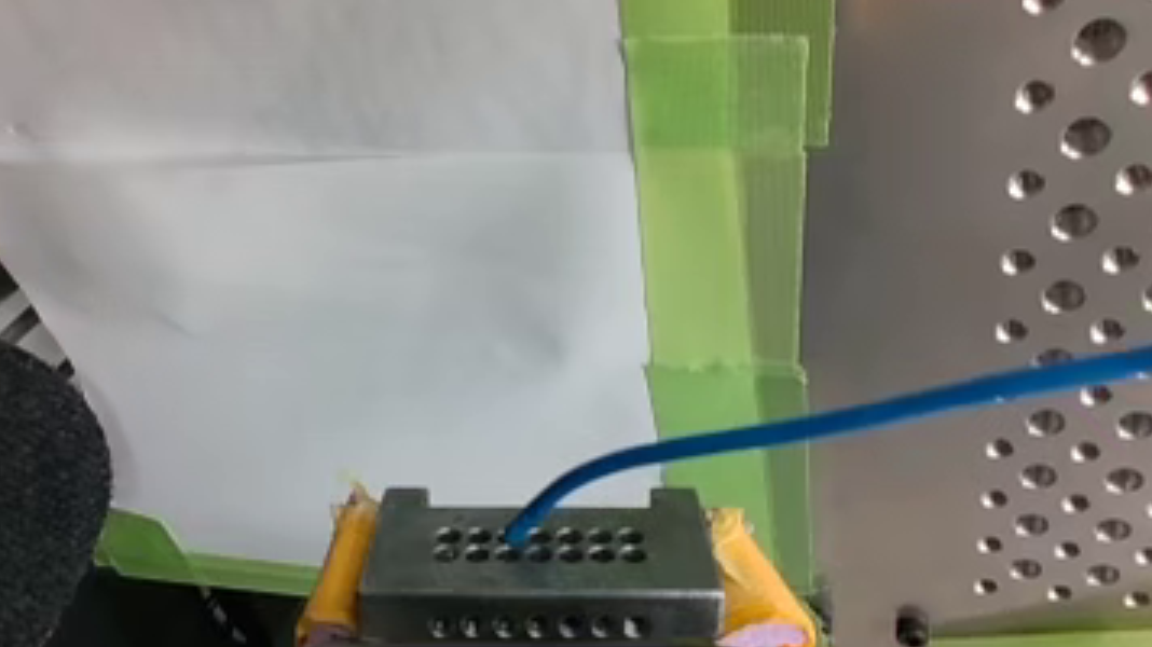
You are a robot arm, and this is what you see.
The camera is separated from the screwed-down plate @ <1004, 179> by 210 mm.
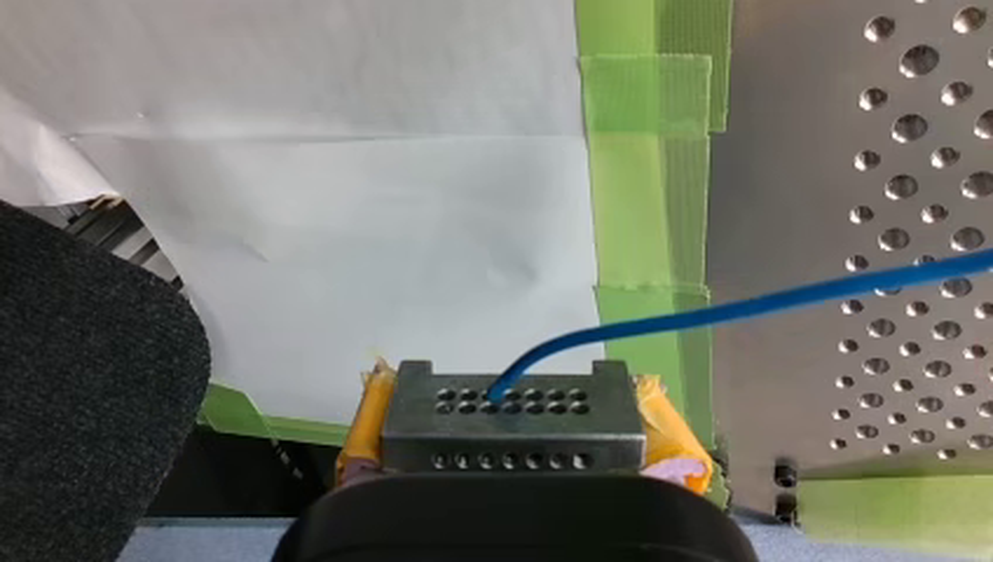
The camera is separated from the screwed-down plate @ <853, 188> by 220 mm.
